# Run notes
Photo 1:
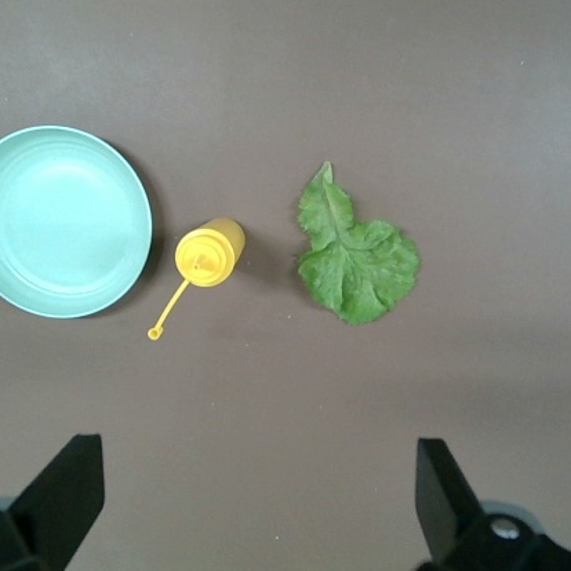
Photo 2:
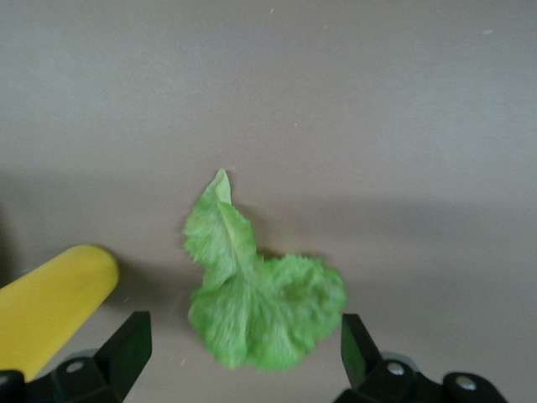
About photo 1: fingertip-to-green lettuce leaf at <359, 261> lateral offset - right: 7.7cm
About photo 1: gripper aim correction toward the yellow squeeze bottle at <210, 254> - left: 5.7cm, up: 3.1cm
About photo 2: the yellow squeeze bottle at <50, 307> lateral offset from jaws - left: 11.0cm
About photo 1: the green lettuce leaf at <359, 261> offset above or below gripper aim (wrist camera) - up: 0.8cm
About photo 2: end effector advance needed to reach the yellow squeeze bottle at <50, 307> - 1.4cm
